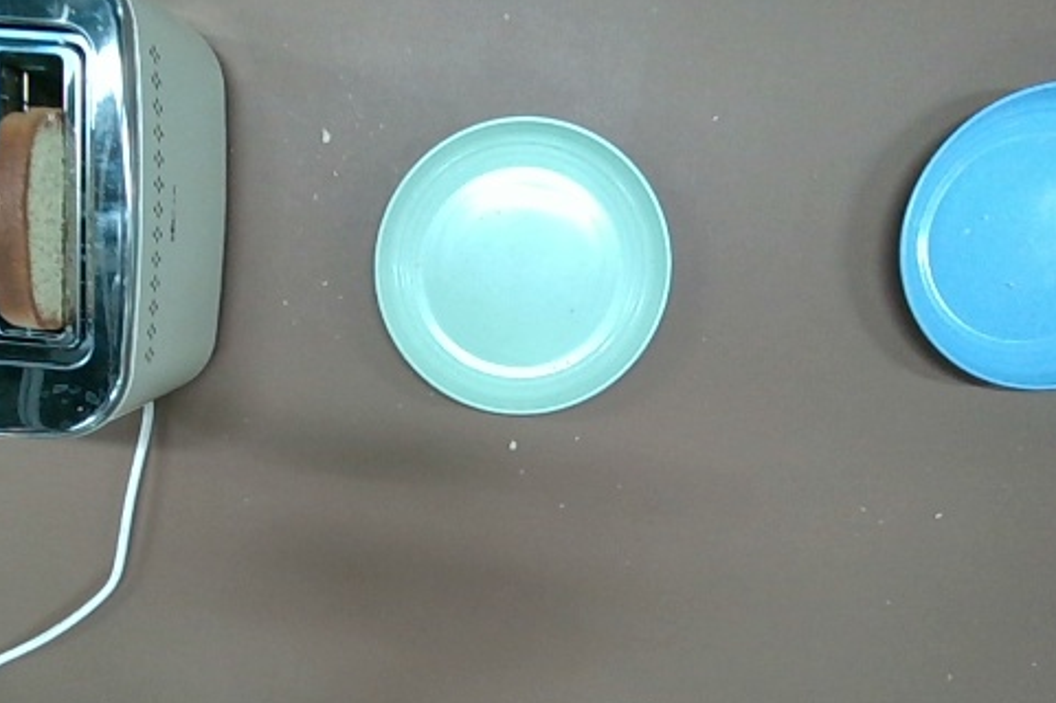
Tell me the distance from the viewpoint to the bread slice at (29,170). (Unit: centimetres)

38.5 cm

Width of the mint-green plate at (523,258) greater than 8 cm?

yes

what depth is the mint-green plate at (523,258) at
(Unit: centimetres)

58.7 cm

